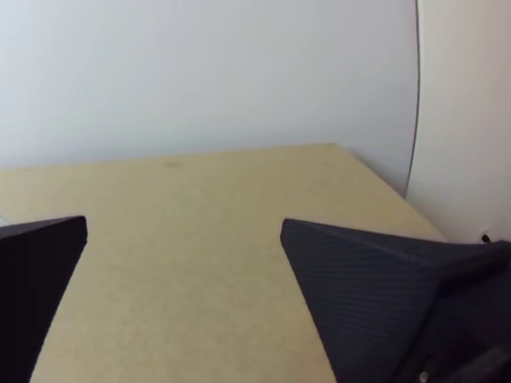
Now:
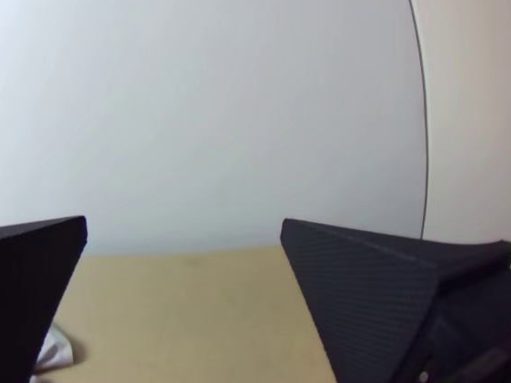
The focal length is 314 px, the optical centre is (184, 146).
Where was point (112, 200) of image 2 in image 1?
[86, 102]
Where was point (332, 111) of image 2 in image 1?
[319, 12]
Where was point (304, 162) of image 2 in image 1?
[289, 62]
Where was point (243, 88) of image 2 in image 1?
out of view
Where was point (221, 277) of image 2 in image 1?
[202, 177]
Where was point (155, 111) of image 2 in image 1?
[131, 6]
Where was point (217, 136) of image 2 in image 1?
[197, 31]
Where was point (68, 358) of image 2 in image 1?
hidden
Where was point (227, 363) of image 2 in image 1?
[209, 264]
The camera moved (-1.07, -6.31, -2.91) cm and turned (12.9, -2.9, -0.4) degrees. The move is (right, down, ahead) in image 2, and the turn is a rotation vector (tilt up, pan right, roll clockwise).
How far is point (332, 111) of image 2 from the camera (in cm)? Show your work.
Same point in image 1: (319, 12)
Lens distortion: too large to triangulate
Estimated depth ≈ 58.5 cm
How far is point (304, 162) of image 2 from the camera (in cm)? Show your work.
Same point in image 1: (289, 62)
Lens distortion: too large to triangulate
Estimated depth ≈ 59.6 cm
